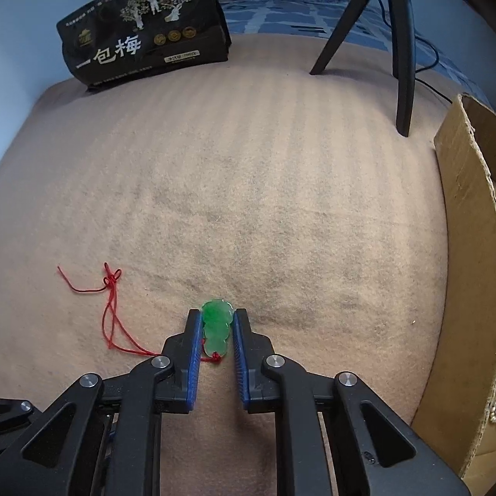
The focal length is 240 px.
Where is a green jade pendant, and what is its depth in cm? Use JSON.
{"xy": [217, 327], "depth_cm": 11.7}
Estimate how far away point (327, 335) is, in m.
0.106
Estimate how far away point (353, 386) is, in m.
0.059
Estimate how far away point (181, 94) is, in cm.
20.9
